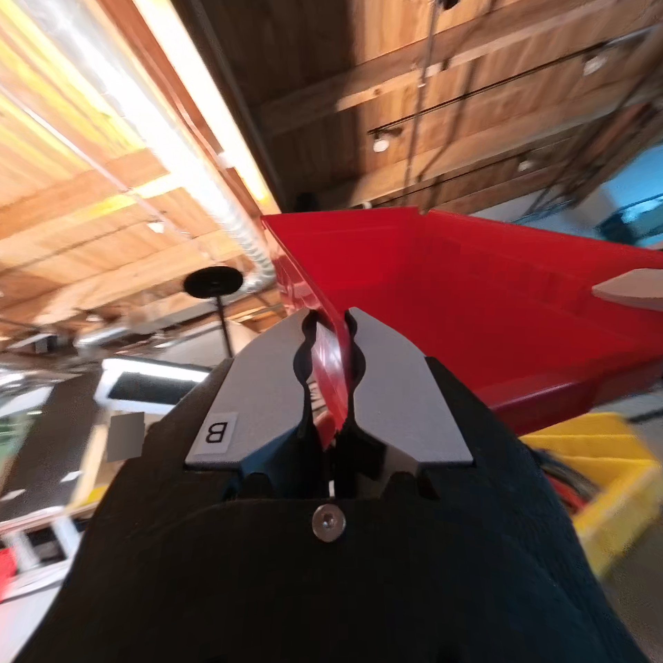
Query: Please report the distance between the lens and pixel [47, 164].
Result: I'd say 229.7 cm.
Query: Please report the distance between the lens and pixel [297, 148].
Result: I'd say 285.8 cm.
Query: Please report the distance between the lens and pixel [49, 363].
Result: I'd say 433.7 cm.
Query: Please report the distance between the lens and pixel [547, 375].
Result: I'd say 14.0 cm.
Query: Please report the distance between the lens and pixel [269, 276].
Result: I'd say 353.3 cm.
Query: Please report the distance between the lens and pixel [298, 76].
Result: I'd say 225.1 cm.
